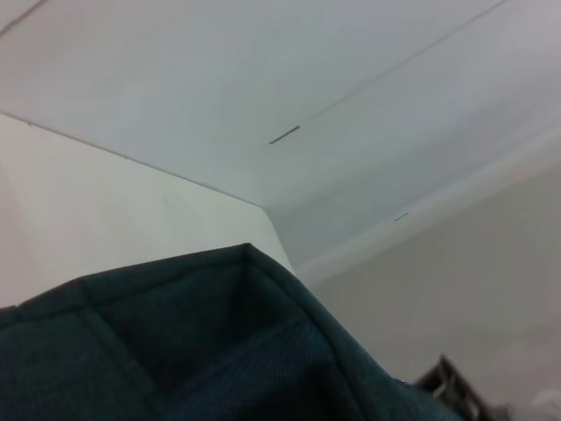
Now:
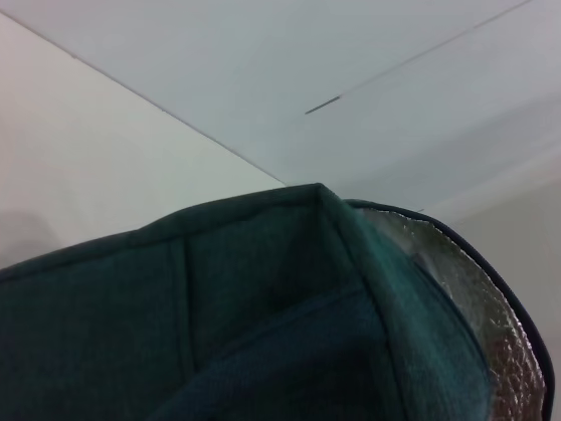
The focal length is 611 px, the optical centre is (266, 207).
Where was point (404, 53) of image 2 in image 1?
[352, 83]
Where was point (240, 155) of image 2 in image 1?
[211, 187]
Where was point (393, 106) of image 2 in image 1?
[353, 128]
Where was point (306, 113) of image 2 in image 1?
[267, 144]
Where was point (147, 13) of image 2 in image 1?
[94, 79]
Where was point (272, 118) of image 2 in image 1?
[236, 152]
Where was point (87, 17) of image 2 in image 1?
[38, 89]
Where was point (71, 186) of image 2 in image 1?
[33, 250]
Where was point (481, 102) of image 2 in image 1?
[439, 116]
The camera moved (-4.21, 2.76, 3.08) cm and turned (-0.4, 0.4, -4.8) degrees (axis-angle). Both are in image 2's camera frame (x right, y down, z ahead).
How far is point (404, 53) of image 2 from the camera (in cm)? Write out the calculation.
Match in image 1: (352, 83)
Lens distortion: small
Without the rotation = (352, 83) rotated by (0.4, -0.4, 4.8) degrees = (358, 86)
Shift in x = 358 - 404 = -46 px
Pixels from centre = 358 - 266 = 92 px
Depth = (focal length * move right - pixels from centre * move ahead) / shift = (611 * (-4.21) - 92 * 3.08) / (-46) = (-2572.31 - 283.36) / (-46) = -2855.67 / (-46) = 62.1 cm
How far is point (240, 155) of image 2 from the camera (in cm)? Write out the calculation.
Match in image 1: (211, 187)
Lens distortion: small
Without the rotation = (211, 187) rotated by (0.4, -0.4, 4.8) degrees = (209, 178)
Shift in x = 209 - 240 = -31 px
Pixels from centre = 209 - 266 = -57 px
Depth = (focal length * move right - pixels from centre * move ahead) / shift = (611 * (-4.21) - (-57) * 3.08) / (-31) = (-2572.31 - (-175.56)) / (-31) = -2396.75 / (-31) = 77.3 cm
